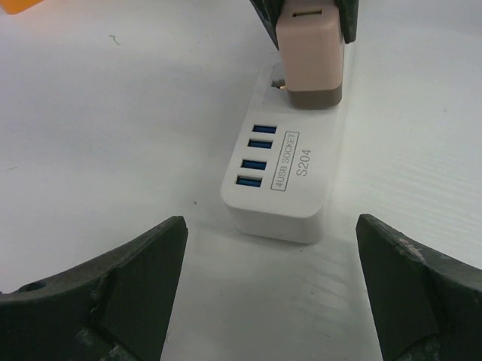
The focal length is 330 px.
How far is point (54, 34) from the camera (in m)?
0.273
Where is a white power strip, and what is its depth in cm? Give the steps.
Location: (283, 165)
Edge pixels: (242, 126), (339, 148)
Size in the image = sqrt((339 - 242)^2 + (148 - 126)^2) = 99 px
Actual size ≈ 5.0 cm
Depth = focal length * actual size / size in the image = 330 * 5.0 / 99 = 16.7 cm
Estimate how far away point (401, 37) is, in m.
0.237
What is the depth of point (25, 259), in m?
0.176
